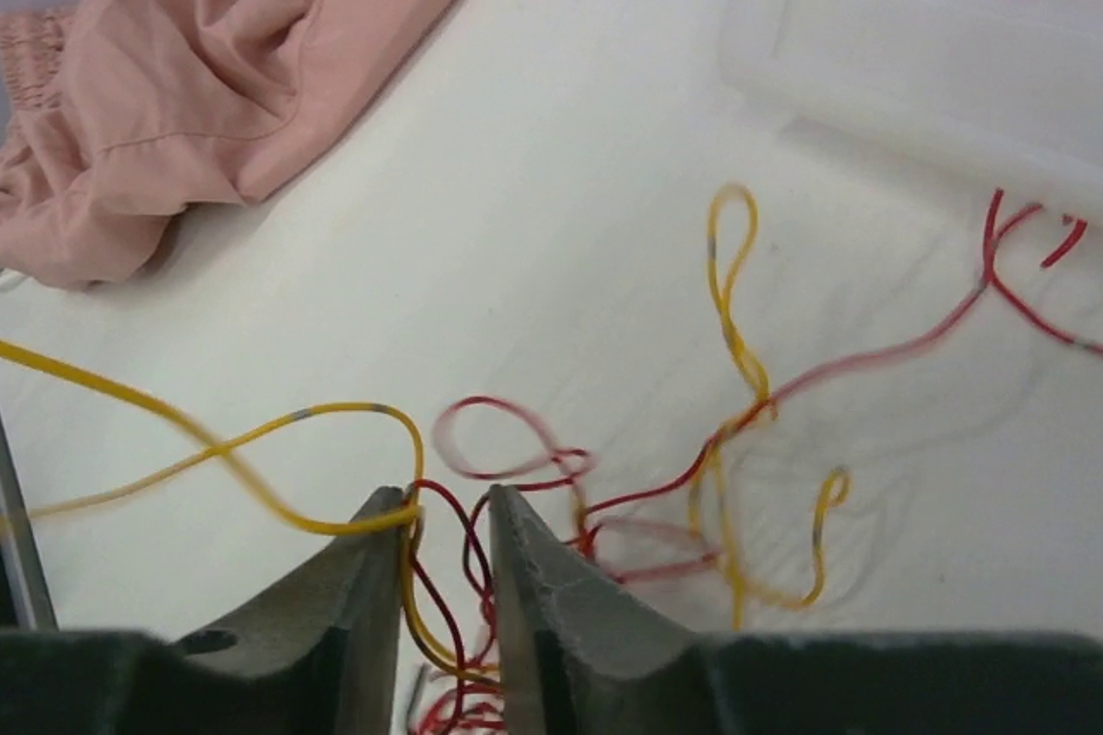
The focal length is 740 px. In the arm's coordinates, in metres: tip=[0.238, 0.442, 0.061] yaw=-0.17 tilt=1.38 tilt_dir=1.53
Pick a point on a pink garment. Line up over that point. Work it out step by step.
Pink garment: pixel (184, 98)
Where the gripper would land: (557, 554)
Error right in the image ~ -0.134 m
Error up in the image ~ 0.203 m
Image right, in the arm's axes = (cos(yaw), sin(yaw)) = (cos(-0.17), sin(-0.17)) = (0.986, -0.169)
Image up, in the arm's axes = (-sin(yaw), cos(yaw)) = (0.169, 0.986)
Move = error right * image right + error up * image up = -0.134 * (0.986, -0.169) + 0.203 * (0.169, 0.986) = (-0.098, 0.223) m
Target = tip + move = (0.238, 0.442) + (-0.098, 0.223) = (0.140, 0.665) m
Distance to move = sqrt((-0.098)**2 + 0.223**2) = 0.244 m
Lined up to begin with (within 0.02 m)? 0.244 >= 0.02, so no
